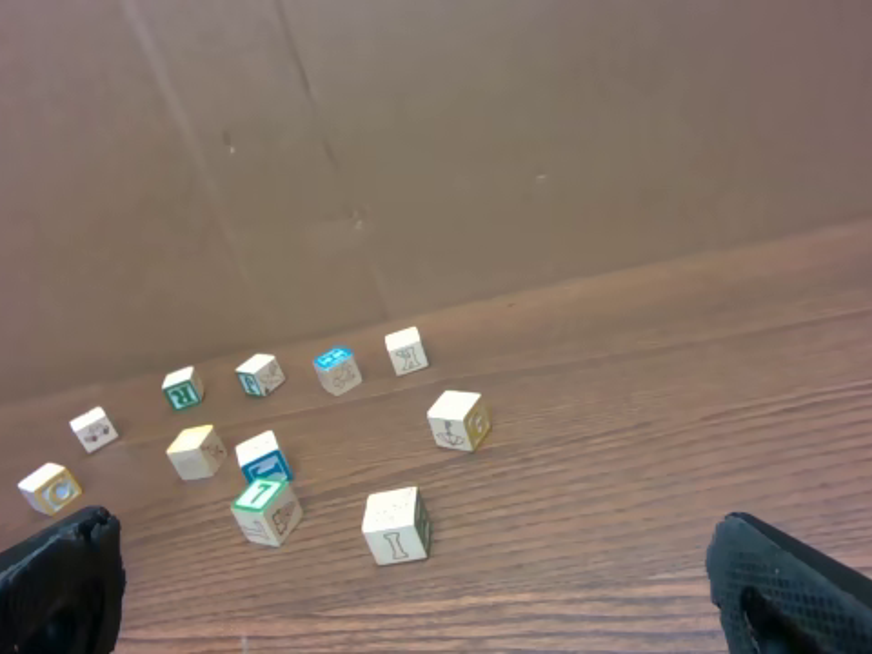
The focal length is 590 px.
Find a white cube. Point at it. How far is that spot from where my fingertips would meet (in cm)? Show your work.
Where the fingertips would meet: at (428, 541), depth: about 9.5 cm
White cube: at (395, 524), depth: about 32.6 cm
Forward = object depth - fingertip depth = 32.6 - 9.5 = 23.1 cm
Right of the fingertips: about -1.9 cm
Down from the fingertips: about 7.5 cm
Straight-line distance = sqrt(forward^2 + right^2 + down^2) = sqrt(23.1^2 + (-1.9)^2 + 7.5^2) = 24.4 cm
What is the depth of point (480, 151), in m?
0.573
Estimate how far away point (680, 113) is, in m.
0.537
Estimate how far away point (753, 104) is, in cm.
52.7
